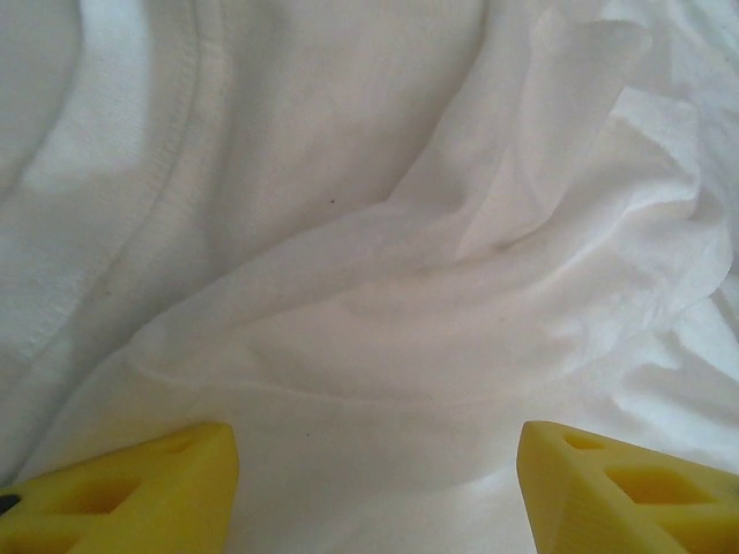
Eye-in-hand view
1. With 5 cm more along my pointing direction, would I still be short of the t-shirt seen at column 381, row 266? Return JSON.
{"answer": false}
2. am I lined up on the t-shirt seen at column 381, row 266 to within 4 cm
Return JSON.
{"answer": true}
